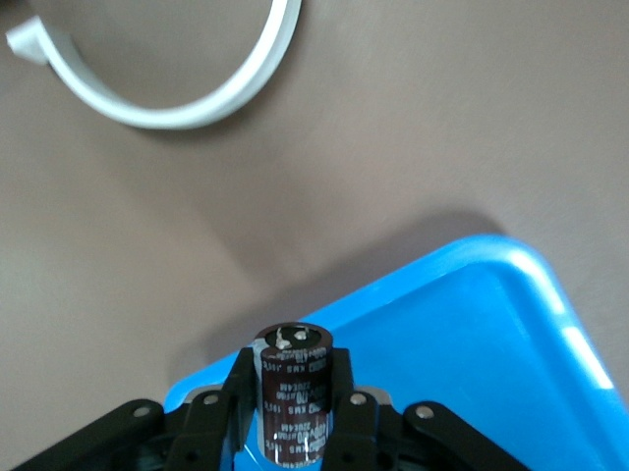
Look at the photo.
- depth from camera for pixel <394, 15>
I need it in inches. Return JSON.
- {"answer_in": 8.0}
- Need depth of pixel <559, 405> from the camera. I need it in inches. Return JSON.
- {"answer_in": 9.1}
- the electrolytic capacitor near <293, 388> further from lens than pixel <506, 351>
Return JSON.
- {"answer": false}
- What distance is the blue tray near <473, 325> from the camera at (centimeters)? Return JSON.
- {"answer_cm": 22.9}
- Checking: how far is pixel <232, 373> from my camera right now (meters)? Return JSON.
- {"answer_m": 0.139}
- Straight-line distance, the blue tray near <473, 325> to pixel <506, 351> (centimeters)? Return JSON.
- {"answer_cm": 2.6}
